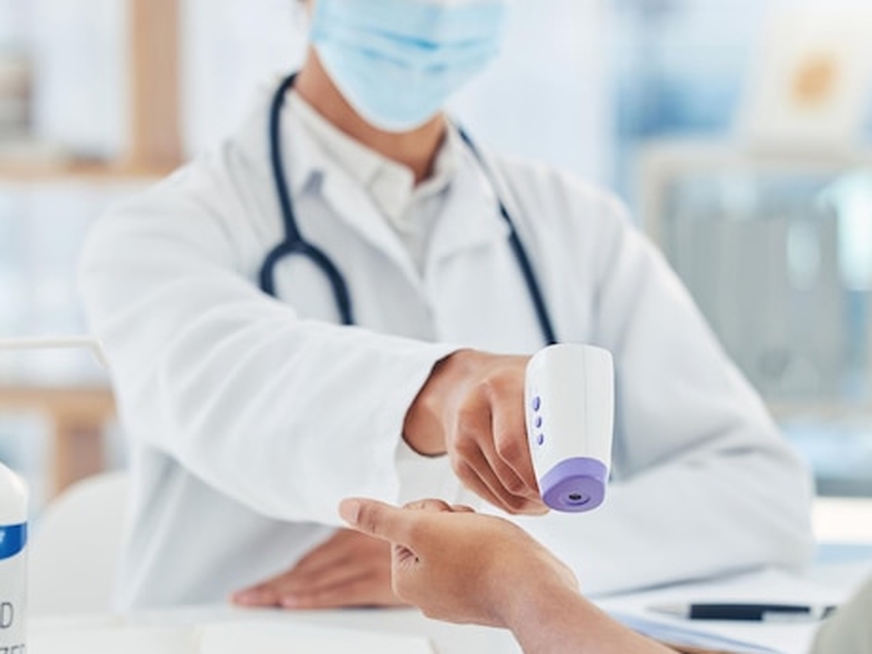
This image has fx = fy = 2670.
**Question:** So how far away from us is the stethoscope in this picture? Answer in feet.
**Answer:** The stethoscope sits 6.6 ft from the camera.

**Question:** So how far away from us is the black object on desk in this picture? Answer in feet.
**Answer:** The black object on desk sits 5.6 ft from the camera.

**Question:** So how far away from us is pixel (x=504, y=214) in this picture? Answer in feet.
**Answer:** Pixel (x=504, y=214) sits 6.9 ft from the camera.

